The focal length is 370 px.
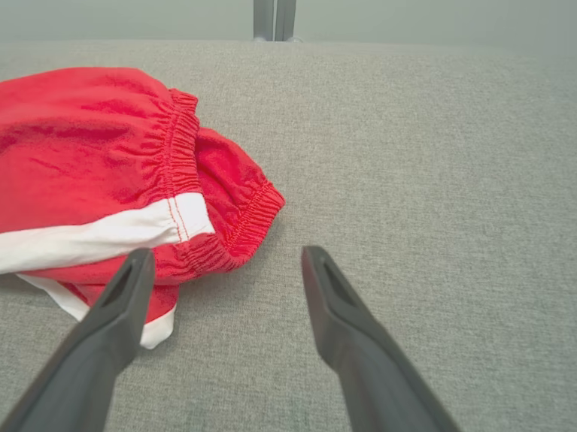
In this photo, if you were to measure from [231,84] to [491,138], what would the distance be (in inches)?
8.52

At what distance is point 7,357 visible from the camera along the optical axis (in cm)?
17.4

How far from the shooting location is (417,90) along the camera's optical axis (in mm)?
357

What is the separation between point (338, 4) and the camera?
667 millimetres

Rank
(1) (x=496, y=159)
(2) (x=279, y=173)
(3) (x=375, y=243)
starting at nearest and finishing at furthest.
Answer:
(3) (x=375, y=243), (2) (x=279, y=173), (1) (x=496, y=159)

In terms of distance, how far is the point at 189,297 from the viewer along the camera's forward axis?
0.204 m

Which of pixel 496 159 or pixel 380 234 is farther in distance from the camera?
pixel 496 159

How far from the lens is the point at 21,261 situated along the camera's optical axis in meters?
0.172

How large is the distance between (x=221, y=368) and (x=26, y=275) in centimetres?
11.9

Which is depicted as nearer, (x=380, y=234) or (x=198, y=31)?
(x=380, y=234)

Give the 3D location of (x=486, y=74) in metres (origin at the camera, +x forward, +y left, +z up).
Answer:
(0.395, -0.186, 0.136)

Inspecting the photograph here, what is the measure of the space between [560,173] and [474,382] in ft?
0.587

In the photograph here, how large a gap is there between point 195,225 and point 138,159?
0.050 meters

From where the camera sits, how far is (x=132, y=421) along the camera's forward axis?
0.550ft

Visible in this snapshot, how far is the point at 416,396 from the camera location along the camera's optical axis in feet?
0.224

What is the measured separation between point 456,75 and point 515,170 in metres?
0.135

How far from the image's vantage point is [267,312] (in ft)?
0.673

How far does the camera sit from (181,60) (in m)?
0.374

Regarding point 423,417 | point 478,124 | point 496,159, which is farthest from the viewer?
point 478,124

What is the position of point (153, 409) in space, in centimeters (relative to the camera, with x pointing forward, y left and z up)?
(17.2, 6.6, -9.7)

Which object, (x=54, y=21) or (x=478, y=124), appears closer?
(x=478, y=124)

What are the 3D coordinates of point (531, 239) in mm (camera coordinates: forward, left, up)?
(256, -147, -15)

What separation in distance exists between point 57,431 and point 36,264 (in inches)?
6.09
